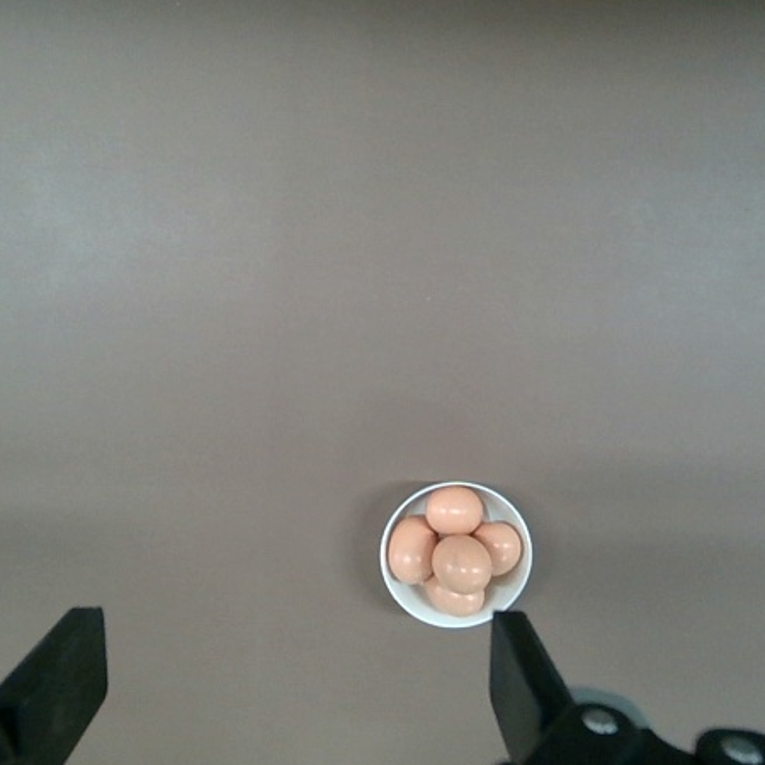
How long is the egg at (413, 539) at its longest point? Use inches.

2.1 inches

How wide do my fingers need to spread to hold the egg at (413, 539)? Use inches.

1.4 inches

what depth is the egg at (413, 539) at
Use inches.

20.3 inches

